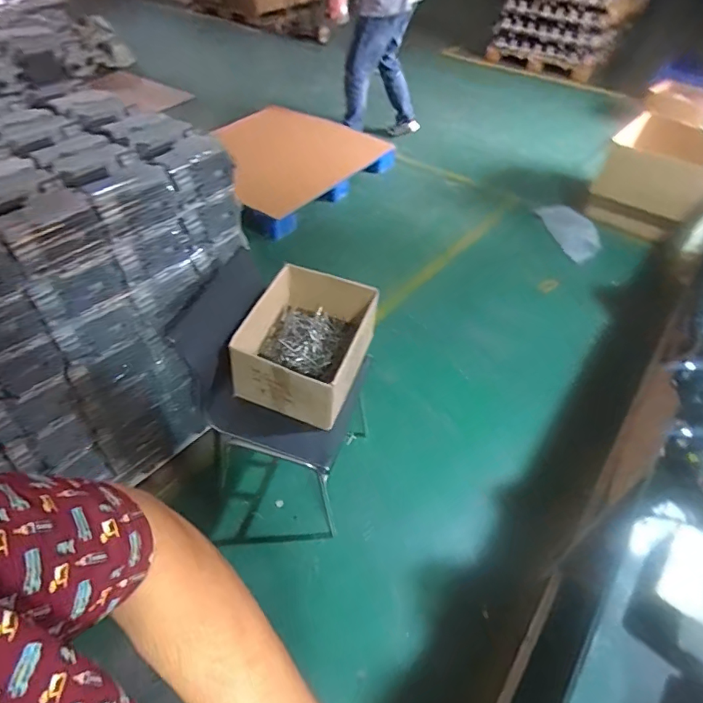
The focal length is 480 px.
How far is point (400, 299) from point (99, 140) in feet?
4.973

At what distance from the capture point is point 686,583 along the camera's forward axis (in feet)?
2.373

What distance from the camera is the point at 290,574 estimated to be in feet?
4.850

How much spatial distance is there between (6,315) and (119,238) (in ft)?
0.915

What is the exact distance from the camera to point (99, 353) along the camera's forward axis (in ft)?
3.862

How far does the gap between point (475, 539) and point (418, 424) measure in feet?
1.474

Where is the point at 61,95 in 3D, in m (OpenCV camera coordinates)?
(-0.862, -0.761, 1.391)

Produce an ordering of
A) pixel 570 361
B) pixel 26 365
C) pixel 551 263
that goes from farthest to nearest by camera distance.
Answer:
pixel 551 263 → pixel 570 361 → pixel 26 365

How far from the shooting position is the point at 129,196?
1056mm

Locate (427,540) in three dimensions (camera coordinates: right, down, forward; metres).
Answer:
(0.250, 0.628, 1.611)

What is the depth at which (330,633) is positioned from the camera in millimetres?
1398

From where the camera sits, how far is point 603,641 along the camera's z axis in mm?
750

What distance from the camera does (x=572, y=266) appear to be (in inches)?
97.14

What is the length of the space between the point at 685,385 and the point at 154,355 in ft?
4.101

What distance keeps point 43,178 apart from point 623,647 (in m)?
1.432

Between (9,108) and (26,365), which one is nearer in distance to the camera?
(26,365)

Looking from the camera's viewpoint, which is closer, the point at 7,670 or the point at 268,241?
the point at 7,670

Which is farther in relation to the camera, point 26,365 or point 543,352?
point 543,352

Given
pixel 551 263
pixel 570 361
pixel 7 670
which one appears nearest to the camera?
pixel 7 670

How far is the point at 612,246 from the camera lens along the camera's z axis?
2.556 meters

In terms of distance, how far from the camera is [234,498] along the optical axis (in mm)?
1598

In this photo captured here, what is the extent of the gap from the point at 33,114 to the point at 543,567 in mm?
1893

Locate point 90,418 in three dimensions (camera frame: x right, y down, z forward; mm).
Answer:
(-673, 173, 1229)
